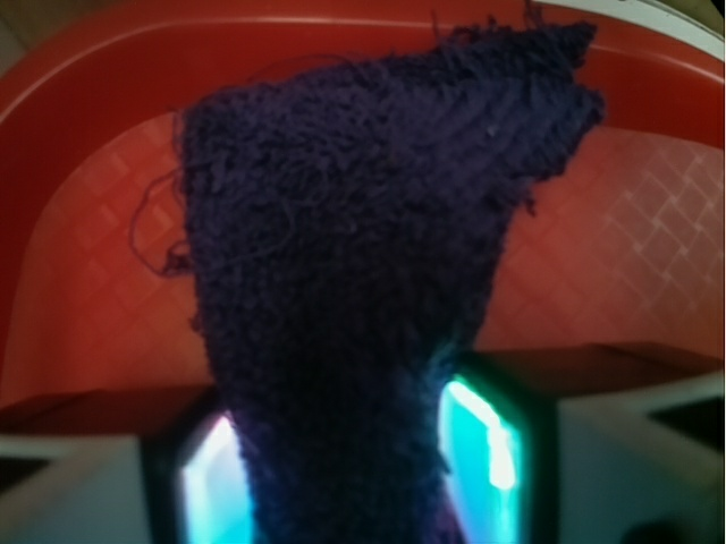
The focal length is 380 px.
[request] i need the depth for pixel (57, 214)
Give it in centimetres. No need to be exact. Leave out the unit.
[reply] 7
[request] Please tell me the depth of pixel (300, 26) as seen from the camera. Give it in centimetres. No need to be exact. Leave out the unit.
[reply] 7
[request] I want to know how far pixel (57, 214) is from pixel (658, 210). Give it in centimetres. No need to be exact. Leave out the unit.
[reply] 13
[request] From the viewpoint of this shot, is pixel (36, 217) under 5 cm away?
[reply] no
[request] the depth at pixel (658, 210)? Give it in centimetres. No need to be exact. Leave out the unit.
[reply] 8
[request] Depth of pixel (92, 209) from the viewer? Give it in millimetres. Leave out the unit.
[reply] 75
